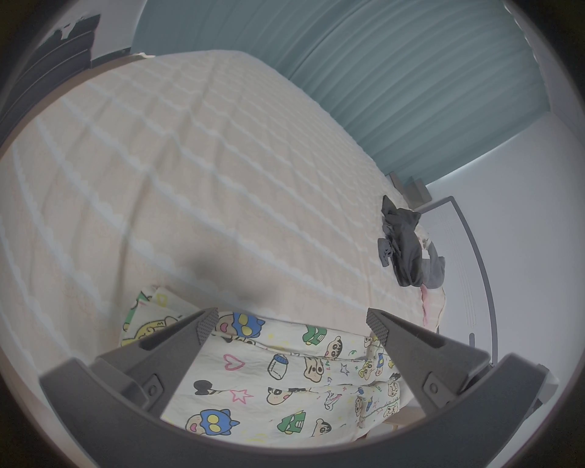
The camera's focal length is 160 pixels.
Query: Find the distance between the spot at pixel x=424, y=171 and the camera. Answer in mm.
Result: 1335 mm.
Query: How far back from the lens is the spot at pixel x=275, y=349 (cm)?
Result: Roughly 17.1 cm from the viewpoint.
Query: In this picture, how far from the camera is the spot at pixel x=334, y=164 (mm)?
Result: The depth is 538 mm.
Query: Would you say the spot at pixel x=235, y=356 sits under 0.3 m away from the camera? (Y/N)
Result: Y
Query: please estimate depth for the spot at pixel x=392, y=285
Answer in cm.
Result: Maybe 47.3 cm.
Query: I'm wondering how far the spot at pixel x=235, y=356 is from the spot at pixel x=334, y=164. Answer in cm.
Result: Close to 59.8 cm.
